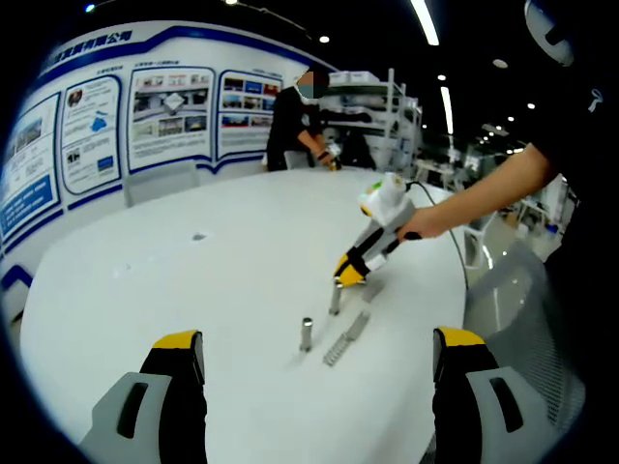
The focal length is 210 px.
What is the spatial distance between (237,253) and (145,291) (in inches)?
8.63

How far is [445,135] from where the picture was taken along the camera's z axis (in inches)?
148.49

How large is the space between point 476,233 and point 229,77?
267.5 cm

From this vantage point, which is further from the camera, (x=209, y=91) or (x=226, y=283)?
(x=209, y=91)

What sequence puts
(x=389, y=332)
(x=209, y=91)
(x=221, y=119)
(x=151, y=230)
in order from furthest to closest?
(x=221, y=119) > (x=209, y=91) > (x=151, y=230) > (x=389, y=332)

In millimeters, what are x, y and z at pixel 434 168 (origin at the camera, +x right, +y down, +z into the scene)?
(2668, -1520, 3821)

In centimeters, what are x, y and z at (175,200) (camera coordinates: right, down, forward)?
(-61.1, -16.0, 74.1)

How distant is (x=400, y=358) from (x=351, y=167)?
1.801 meters

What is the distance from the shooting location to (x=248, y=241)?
47.9 cm

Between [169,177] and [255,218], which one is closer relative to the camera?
[255,218]

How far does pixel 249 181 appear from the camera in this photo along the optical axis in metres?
1.070

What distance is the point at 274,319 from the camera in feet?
0.919

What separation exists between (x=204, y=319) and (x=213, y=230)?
314 mm

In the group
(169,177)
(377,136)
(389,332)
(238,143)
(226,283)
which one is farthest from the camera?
(377,136)

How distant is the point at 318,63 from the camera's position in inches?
98.59

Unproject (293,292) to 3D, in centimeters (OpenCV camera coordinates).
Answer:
(-3.6, 9.3, 33.5)

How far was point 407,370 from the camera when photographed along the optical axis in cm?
20.5

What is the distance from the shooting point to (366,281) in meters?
0.371

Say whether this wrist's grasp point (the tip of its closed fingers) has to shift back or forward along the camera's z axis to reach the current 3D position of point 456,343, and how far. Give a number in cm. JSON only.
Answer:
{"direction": "back", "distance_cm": 4.5}

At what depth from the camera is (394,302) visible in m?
0.324

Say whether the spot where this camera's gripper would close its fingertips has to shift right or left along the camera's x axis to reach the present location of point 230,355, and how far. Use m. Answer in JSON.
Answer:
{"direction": "left", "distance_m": 0.111}

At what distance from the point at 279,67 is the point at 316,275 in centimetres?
295.6

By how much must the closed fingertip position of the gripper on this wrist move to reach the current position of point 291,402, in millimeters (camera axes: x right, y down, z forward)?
(-29, 123, 54)

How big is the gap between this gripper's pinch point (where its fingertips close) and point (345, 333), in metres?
0.171

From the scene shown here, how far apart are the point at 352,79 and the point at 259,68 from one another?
1197 millimetres

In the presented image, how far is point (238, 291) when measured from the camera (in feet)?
1.060

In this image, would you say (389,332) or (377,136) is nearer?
(389,332)
